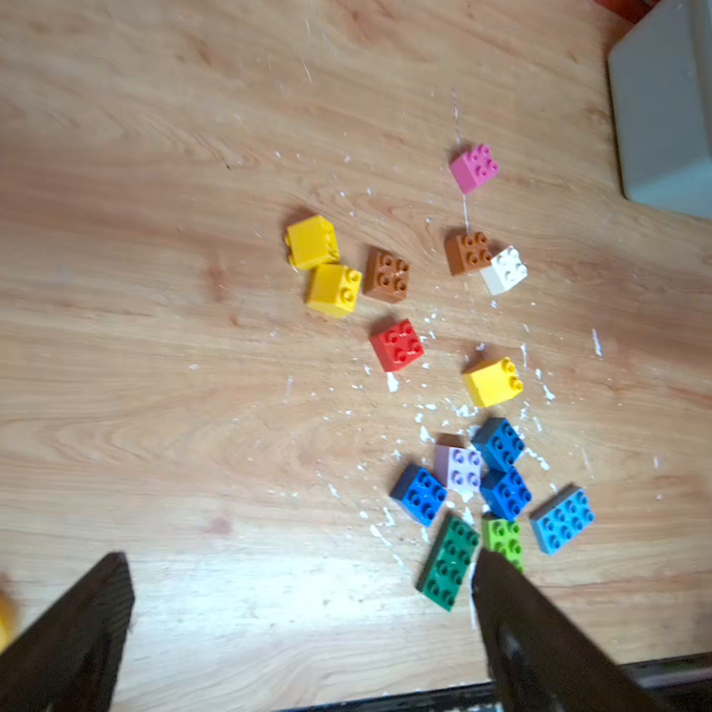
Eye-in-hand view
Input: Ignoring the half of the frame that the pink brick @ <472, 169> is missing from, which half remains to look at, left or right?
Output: right
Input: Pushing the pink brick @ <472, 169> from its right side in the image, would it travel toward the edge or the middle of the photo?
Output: the middle
